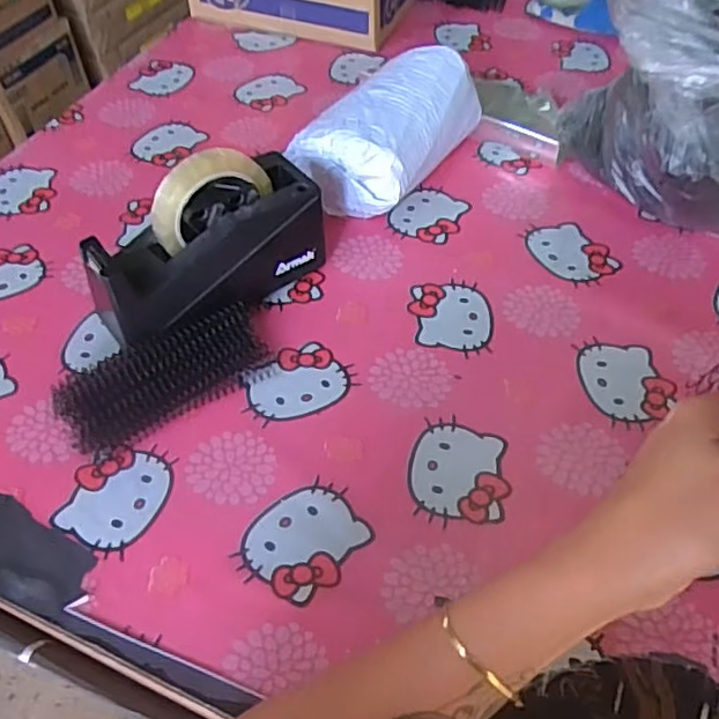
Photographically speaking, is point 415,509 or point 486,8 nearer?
point 415,509

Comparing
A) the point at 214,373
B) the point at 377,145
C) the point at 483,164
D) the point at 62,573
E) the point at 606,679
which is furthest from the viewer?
the point at 483,164

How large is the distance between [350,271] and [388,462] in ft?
0.718

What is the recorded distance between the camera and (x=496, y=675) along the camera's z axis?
0.957 ft

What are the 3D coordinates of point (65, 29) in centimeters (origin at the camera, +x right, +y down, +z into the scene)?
(-96.0, -107.6, 223.1)

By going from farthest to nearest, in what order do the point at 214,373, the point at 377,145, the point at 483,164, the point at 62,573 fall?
1. the point at 483,164
2. the point at 377,145
3. the point at 214,373
4. the point at 62,573

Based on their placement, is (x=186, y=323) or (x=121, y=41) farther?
(x=121, y=41)

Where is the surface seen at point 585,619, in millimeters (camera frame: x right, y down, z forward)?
(94, 108, 284)

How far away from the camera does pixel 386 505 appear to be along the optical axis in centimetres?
49.5

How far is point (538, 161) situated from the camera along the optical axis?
2.513 ft

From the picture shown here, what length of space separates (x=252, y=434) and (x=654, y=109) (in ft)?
1.500

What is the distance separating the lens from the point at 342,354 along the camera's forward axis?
23.19 inches

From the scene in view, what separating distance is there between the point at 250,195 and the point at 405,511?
297 mm

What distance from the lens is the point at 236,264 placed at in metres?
0.578

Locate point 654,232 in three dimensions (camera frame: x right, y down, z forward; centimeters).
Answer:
(29.7, -12.7, 68.7)

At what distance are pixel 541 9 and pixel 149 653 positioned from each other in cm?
96.5

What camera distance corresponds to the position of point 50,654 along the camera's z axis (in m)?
0.464

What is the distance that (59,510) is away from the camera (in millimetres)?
496

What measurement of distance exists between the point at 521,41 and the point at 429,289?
525mm

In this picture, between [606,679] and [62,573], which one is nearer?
[606,679]

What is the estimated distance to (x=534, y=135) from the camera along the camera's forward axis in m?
0.755

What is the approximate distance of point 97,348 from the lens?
60.5 centimetres

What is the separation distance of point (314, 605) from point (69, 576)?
0.167 meters
